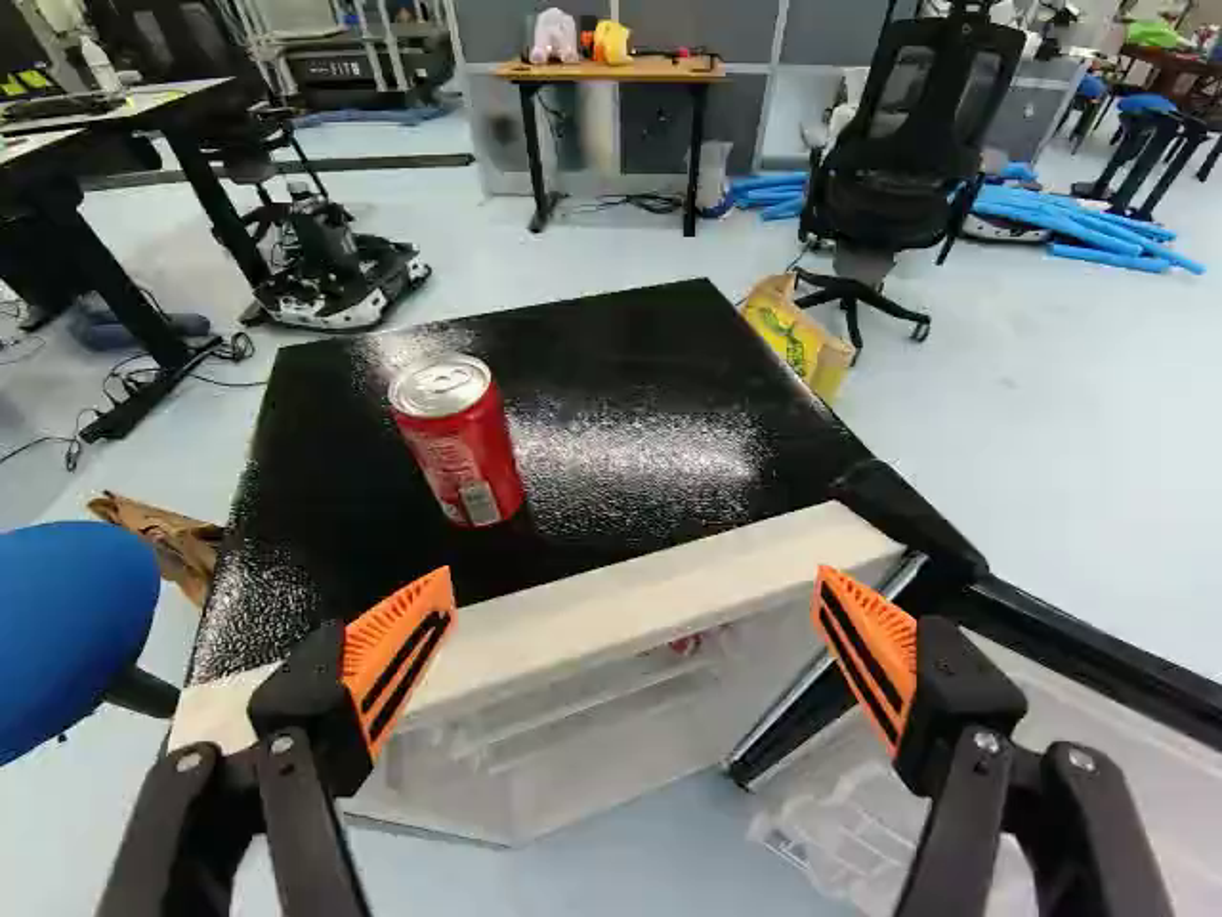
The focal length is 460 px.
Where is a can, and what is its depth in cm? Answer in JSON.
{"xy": [461, 440], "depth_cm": 24.7}
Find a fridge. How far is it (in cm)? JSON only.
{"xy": [575, 352], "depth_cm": 44.5}
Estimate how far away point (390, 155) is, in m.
3.52
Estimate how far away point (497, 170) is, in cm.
283.9
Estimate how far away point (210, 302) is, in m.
2.11
